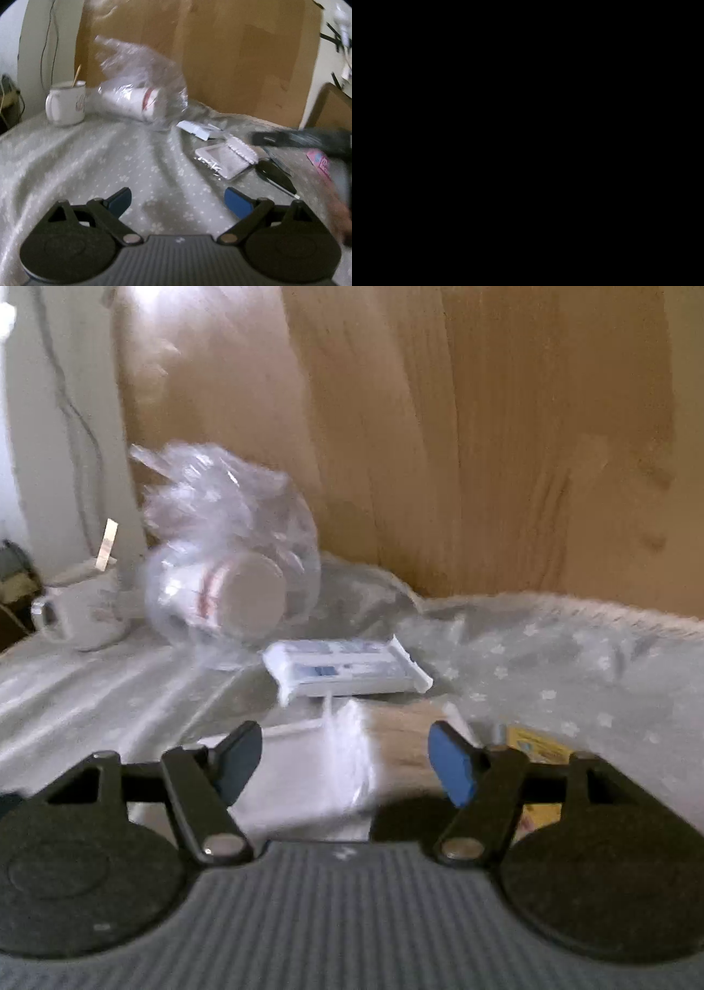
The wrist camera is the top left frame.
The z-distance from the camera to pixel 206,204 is 16 cm.
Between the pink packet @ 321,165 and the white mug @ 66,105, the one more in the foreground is the white mug.
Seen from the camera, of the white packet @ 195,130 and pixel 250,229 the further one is the white packet @ 195,130.
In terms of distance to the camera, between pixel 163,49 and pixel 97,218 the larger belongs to pixel 163,49.
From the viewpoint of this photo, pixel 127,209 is 14 cm away.
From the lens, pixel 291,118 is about 42 cm away.
